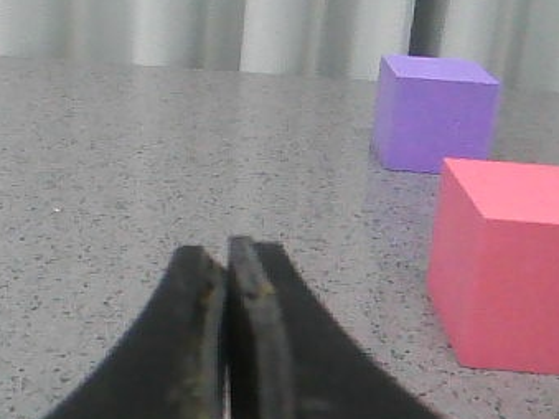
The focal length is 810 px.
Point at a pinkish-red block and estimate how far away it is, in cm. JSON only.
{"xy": [540, 249], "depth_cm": 28.3}
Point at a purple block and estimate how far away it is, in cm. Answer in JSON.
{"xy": [437, 104], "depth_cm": 47.7}
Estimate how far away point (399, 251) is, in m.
0.385
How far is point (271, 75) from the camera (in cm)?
69.6
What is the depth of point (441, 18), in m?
0.721
